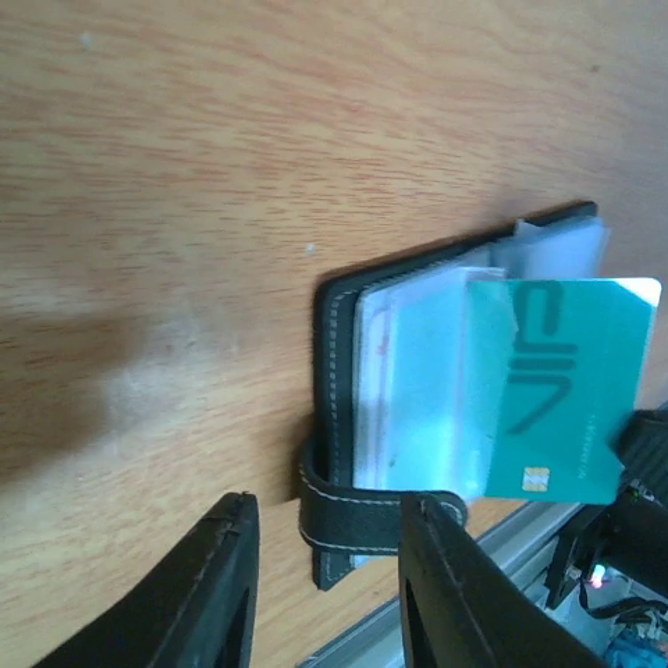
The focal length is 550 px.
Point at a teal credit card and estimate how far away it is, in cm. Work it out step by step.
Pixel: (557, 348)
Edges: (463, 383), (637, 392)
Span in the image = √((637 - 463)² + (392 - 383)²) = 174 px
Physical span ≈ 5.4 cm
Depth = focal length × physical span / span in the image = 550 × 5.4 / 174 = 17.1 cm
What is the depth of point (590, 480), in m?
0.185
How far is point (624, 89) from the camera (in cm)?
21.8
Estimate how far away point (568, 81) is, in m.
0.185
